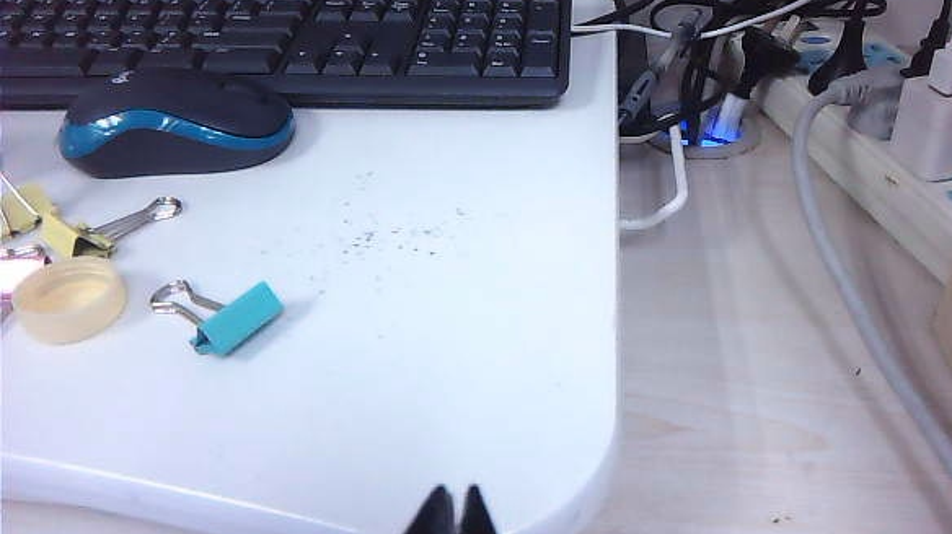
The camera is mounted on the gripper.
Which has less clearance from the photo's top edge, the mouse at (171, 124) or the teal clip at (233, 318)?
(a) the teal clip
(b) the mouse
=> (b) the mouse
If you number the objects in this photo along a horizontal line so that the mouse at (171, 124) gets a larger number than the power strip at (894, 192), do you start counting from the right or left?
(a) left
(b) right
=> (b) right
Suppose the mouse at (171, 124) gets towed away from the power strip at (894, 192). Which side of the mouse at (171, 124) is at the back, left or right?
(a) left
(b) right
=> (b) right
Towing the power strip at (894, 192) and the teal clip at (233, 318) away from the lens together, is the teal clip at (233, 318) the trailing one?
(a) yes
(b) no
=> (a) yes
If the two objects were slid sideways until they lined up along the camera's line of sight, which would block the other from view, the power strip at (894, 192) or the teal clip at (233, 318)?
(a) the teal clip
(b) the power strip
=> (a) the teal clip
After a quarter turn clockwise of the image, which of the teal clip at (233, 318) or the mouse at (171, 124) lies closer to the right edge?
(a) the mouse
(b) the teal clip
=> (a) the mouse
